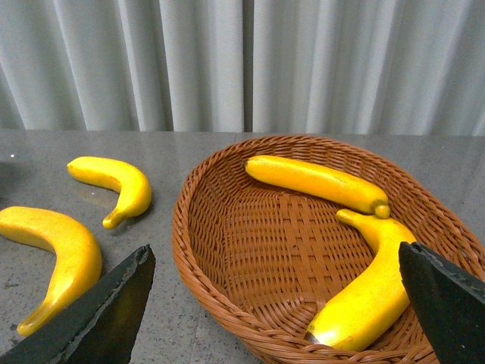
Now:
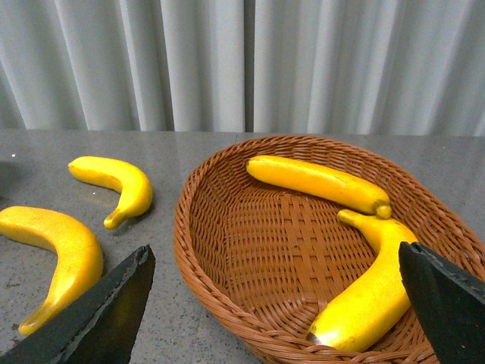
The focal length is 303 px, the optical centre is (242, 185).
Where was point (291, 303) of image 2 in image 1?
[289, 303]
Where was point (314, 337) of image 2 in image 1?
[312, 337]
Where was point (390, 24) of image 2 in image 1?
[389, 24]
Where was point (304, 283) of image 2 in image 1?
[302, 283]
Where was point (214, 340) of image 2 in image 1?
[213, 340]
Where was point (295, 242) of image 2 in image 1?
[293, 242]
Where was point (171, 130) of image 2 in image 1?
[170, 130]
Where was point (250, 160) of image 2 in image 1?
[249, 160]
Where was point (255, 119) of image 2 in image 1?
[254, 119]
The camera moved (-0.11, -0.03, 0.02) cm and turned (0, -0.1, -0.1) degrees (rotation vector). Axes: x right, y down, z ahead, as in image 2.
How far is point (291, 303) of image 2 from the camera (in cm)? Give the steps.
Same point in image 1: (289, 303)
Lens distortion: small
Corrected for the turn = (289, 303) rotated by (0, 0.1, 0.1) degrees = (289, 303)
Disparity in x = 289 - 291 = -2 px, too small to triangulate
Estimated depth ≈ 25.9 cm
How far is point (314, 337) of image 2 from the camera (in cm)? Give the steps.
Same point in image 1: (312, 337)
Lens distortion: small
Corrected for the turn = (312, 337) rotated by (0, 0.1, 0.1) degrees = (312, 337)
Disparity in x = 312 - 314 = -2 px, too small to triangulate
Estimated depth ≈ 19.5 cm
